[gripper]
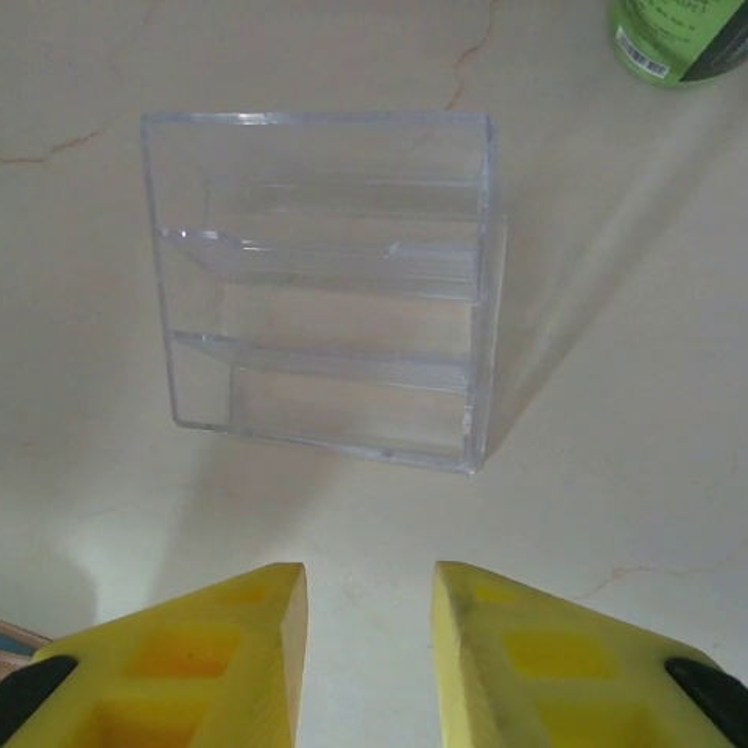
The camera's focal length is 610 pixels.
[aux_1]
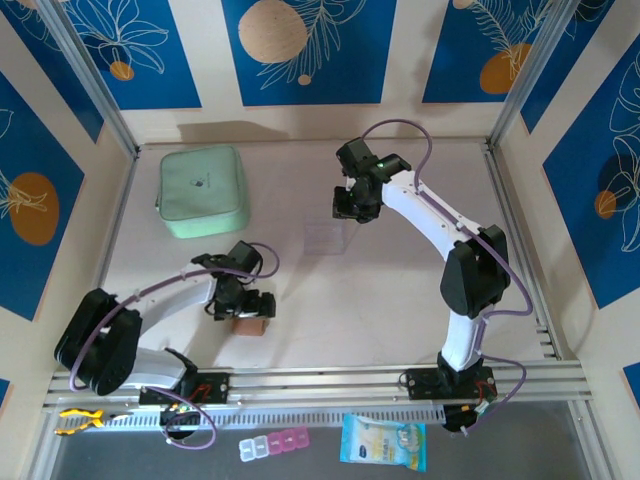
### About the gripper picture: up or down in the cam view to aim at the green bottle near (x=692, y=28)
up

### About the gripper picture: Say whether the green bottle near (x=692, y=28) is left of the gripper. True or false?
false

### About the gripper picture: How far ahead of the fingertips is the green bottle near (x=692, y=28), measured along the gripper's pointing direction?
~0.098m

